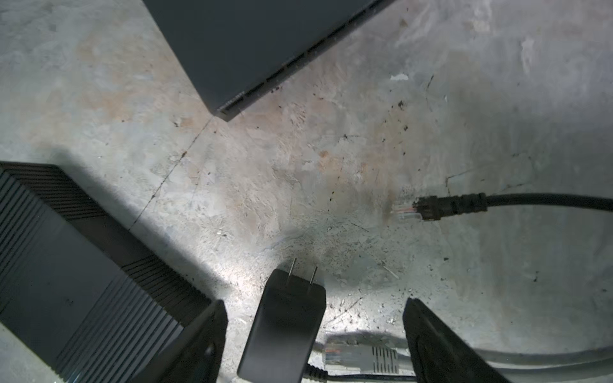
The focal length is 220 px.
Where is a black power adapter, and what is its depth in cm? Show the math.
Pixel: (292, 302)
Edge pixels: (255, 315), (315, 335)
Size in the image = sqrt((315 - 255)^2 + (335 - 315)^2) = 63 px
Physical size: about 3.4 cm
Depth = focal length * physical size / size in the image = 220 * 3.4 / 63 = 11.9 cm
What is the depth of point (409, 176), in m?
0.137
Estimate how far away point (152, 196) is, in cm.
14.2
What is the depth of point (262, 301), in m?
0.117
